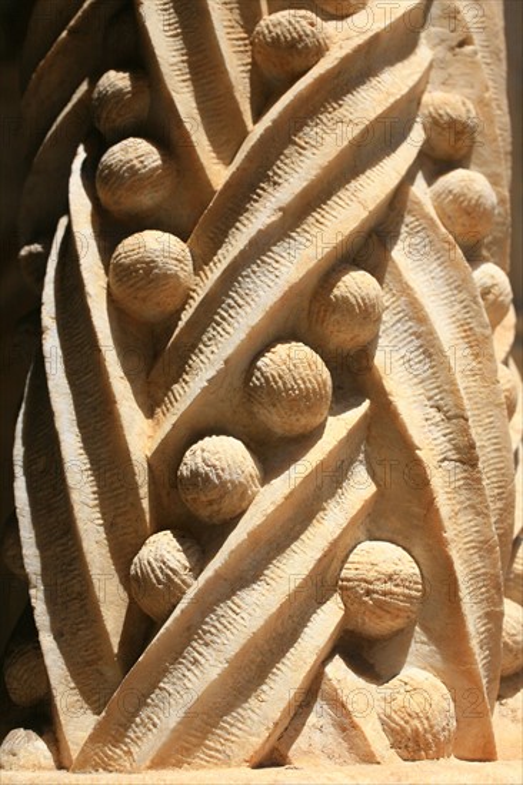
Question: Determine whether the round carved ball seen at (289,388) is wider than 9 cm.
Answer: no

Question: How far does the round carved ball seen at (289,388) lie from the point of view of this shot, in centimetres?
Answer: approximately 92.8 cm

